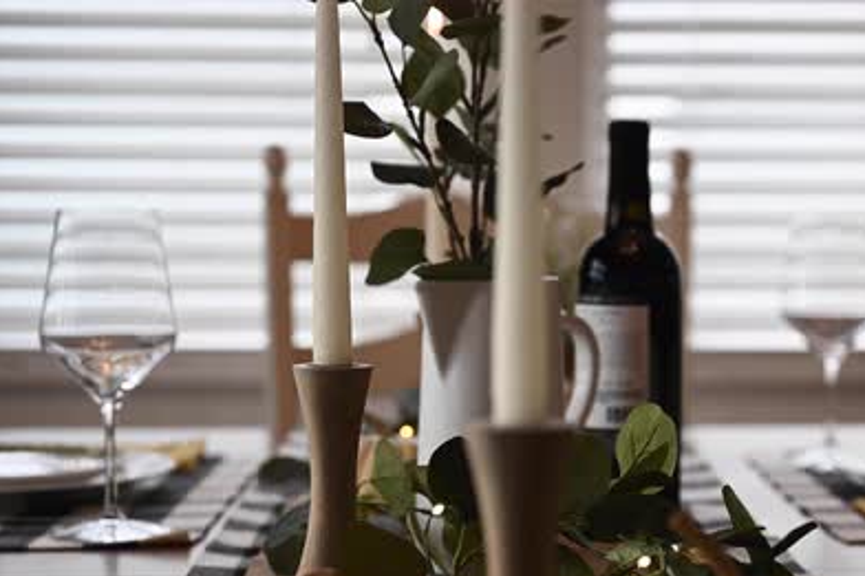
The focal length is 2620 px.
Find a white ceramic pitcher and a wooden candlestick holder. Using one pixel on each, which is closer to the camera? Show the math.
White ceramic pitcher: pixel (473, 358), depth ≈ 164.0 cm
Wooden candlestick holder: pixel (329, 460), depth ≈ 147.7 cm
Depths: 147.7 < 164.0
Closer: wooden candlestick holder
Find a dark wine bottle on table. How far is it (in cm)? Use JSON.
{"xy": [634, 296], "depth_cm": 194.0}
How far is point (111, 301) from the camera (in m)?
1.91
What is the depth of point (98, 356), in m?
1.92
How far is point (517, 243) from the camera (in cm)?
118.2
